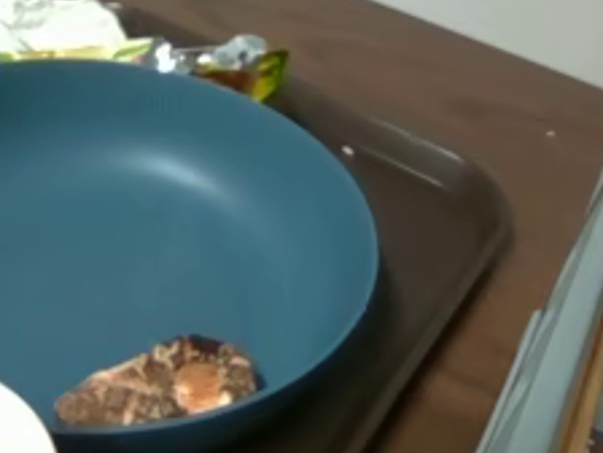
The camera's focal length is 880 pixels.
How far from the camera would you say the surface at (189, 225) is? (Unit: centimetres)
38.1 cm.
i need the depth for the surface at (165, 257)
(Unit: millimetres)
366 mm.
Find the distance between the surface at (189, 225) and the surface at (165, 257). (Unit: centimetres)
2.2 cm.
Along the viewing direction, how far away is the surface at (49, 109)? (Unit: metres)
0.380 m.
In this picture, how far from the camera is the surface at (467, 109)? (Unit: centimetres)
53.2 cm.
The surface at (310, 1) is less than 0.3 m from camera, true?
Nope.
